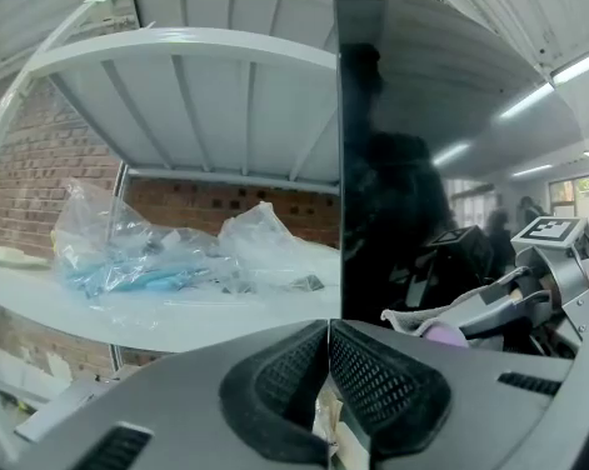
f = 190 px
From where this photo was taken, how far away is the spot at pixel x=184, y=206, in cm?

86.0 cm

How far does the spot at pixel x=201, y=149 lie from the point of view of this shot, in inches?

25.2 in

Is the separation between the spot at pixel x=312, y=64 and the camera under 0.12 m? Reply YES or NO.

NO

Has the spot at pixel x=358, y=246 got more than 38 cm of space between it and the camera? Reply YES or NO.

NO

